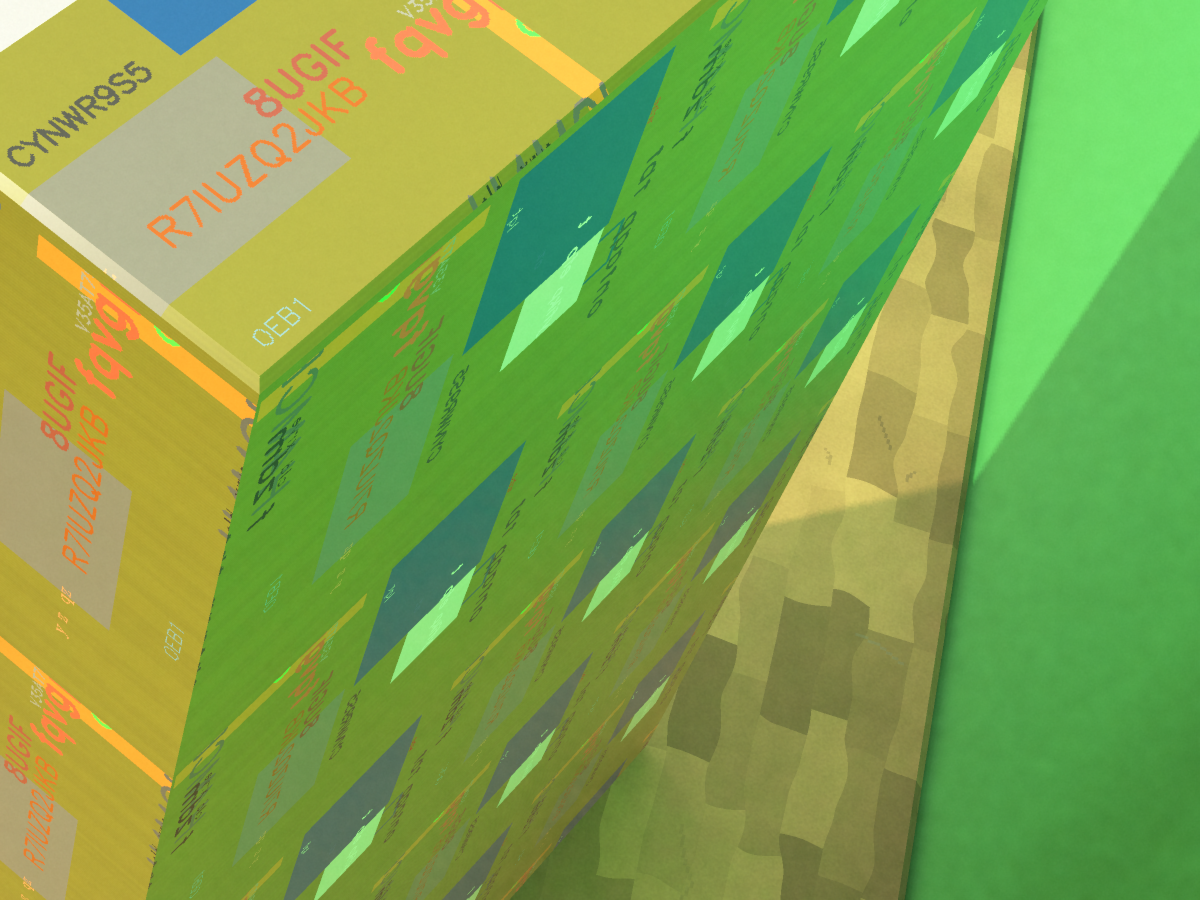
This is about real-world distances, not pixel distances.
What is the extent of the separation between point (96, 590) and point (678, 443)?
137 mm

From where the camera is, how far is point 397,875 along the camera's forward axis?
387 mm

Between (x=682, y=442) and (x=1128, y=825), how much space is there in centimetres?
12.2

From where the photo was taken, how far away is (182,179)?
0.654 feet

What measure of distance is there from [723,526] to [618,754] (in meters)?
0.100

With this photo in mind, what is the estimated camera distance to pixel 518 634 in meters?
0.343

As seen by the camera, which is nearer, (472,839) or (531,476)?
(531,476)

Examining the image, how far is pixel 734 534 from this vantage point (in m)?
0.457

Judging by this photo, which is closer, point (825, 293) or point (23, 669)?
point (23, 669)

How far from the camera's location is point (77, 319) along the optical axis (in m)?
0.200

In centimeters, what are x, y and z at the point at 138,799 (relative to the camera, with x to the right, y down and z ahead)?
(-4.5, 3.4, 24.9)

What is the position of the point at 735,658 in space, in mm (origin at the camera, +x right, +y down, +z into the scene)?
(30, 47, 575)

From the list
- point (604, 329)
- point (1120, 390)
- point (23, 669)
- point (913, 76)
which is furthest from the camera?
point (1120, 390)

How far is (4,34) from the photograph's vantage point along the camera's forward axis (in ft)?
0.667

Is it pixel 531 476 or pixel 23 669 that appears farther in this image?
pixel 531 476

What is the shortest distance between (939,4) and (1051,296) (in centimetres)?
30.3

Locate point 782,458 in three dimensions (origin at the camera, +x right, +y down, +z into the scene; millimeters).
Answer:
(32, 1, 446)

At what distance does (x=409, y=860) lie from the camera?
15.26 inches

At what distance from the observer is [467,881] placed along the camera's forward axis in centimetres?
45.7

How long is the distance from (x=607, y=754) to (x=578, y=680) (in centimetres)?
9.8

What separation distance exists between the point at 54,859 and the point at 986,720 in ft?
0.987

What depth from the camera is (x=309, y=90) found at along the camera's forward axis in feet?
0.681

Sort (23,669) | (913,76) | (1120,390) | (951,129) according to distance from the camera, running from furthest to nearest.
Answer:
(1120,390)
(951,129)
(913,76)
(23,669)
